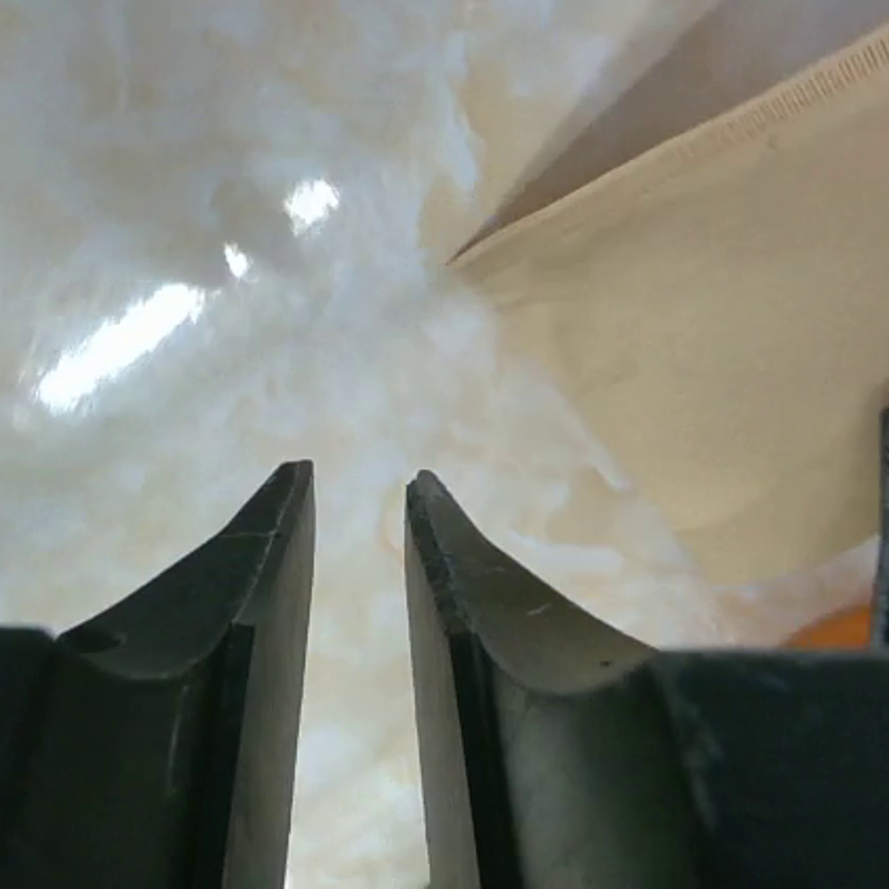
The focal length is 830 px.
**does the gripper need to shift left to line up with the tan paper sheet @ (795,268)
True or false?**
false

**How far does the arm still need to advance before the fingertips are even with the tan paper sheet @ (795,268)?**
Roughly 46 mm ahead of the tips.

